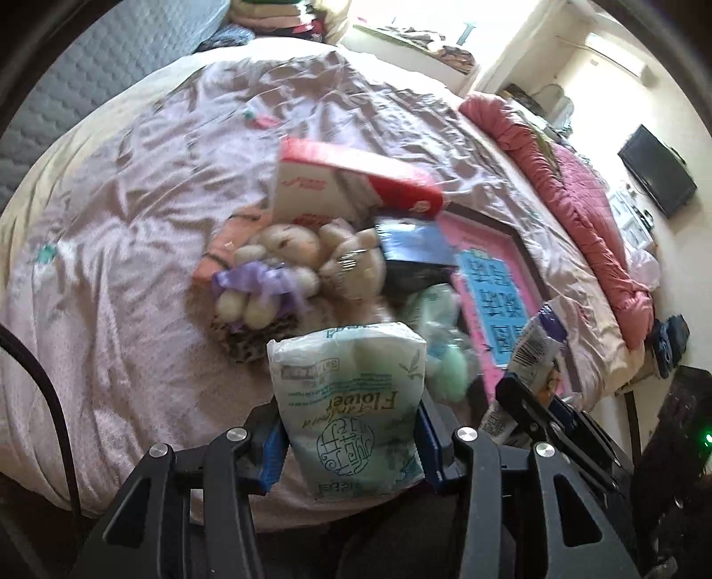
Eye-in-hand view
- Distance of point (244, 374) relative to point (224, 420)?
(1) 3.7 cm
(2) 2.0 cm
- 1
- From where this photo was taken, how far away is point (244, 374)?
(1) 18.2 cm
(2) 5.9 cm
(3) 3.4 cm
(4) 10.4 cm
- 1
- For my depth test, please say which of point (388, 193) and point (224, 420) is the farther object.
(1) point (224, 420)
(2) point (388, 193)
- 2
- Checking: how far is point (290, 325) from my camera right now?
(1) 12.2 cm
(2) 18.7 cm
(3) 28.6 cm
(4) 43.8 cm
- 2
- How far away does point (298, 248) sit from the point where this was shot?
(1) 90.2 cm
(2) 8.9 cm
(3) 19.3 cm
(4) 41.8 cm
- 3
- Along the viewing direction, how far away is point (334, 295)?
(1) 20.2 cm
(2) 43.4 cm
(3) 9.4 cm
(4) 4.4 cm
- 1
